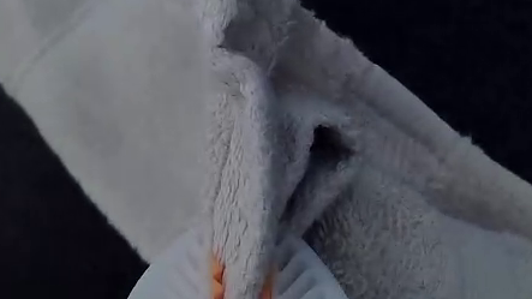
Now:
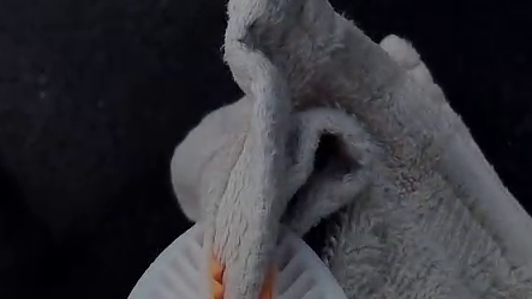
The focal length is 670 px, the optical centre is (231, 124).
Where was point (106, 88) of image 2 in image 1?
out of view
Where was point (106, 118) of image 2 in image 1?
out of view
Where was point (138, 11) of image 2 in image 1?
out of view
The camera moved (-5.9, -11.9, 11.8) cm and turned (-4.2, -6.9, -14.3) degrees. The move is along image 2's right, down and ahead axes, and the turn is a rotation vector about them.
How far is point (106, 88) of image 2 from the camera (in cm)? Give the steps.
In image 1: out of view, so can't triangulate
Depth ≈ 30.5 cm
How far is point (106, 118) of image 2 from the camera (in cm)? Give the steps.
In image 1: out of view, so can't triangulate
Depth ≈ 29.7 cm
